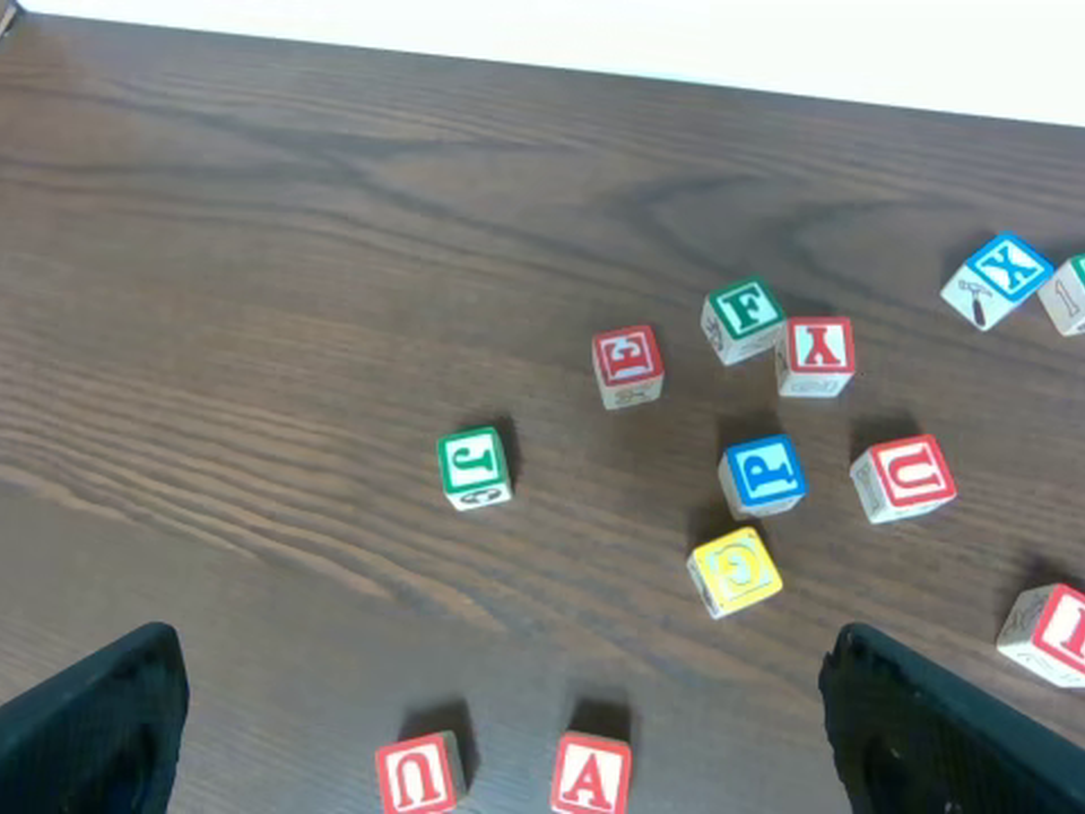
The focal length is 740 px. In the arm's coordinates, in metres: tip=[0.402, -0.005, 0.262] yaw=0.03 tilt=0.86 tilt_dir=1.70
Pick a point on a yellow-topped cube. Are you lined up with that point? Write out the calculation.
Yellow-topped cube: at (731, 566)
Going straight down, the gripper lands at: (559, 702)
Offset right in the picture: about 0.079 m
Offset up in the picture: about 0.056 m
Picture right, in the arm's axes = (cos(yaw), sin(yaw)) = (cos(0.03), sin(0.03)) = (1.000, 0.030)
Picture up, in the arm's axes = (-sin(yaw), cos(yaw)) = (-0.030, 1.000)
Move = offset right * picture right + offset up * picture up = 0.079 * (1.000, 0.030) + 0.056 * (-0.030, 1.000) = (0.077, 0.058) m
Goal = tip + move = (0.402, -0.005) + (0.077, 0.058) = (0.479, 0.053) m
Length of the move = sqrt(0.077^2 + 0.058^2) = 0.096 m
Lined up (within 0.02 m)? 0.096 >= 0.02, so no
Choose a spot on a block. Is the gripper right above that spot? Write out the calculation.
Block: at (1063, 634)
Going straight down, the gripper lands at: (559, 702)
Offset right in the picture: about 0.208 m
Offset up in the picture: about 0.026 m
Picture right, in the arm's axes = (cos(yaw), sin(yaw)) = (cos(0.03), sin(0.03)) = (1.000, 0.030)
Picture up, in the arm's axes = (-sin(yaw), cos(yaw)) = (-0.030, 1.000)
Move = offset right * picture right + offset up * picture up = 0.208 * (1.000, 0.030) + 0.026 * (-0.030, 1.000) = (0.207, 0.032) m
Goal = tip + move = (0.402, -0.005) + (0.207, 0.032) = (0.609, 0.027) m
Length of the move = sqrt(0.207^2 + 0.032^2) = 0.209 m
Lined up (within 0.02 m)? 0.209 >= 0.02, so no
